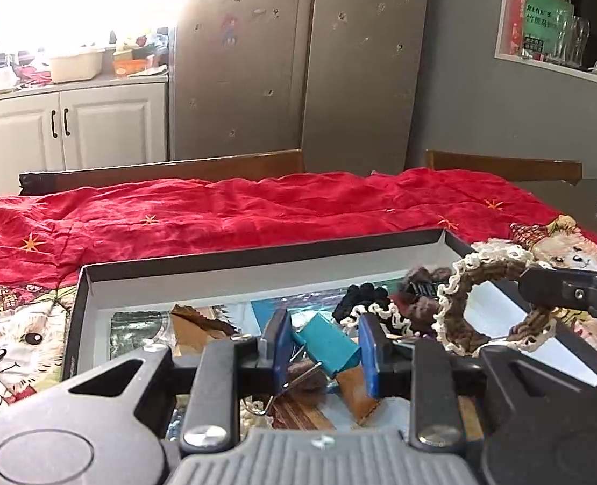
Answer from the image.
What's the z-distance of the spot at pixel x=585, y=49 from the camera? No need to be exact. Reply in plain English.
The camera is 36 inches from the spot at pixel x=585, y=49.

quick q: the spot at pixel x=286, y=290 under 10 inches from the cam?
nope

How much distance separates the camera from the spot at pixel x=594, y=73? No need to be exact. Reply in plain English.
The camera is 32 inches from the spot at pixel x=594, y=73.

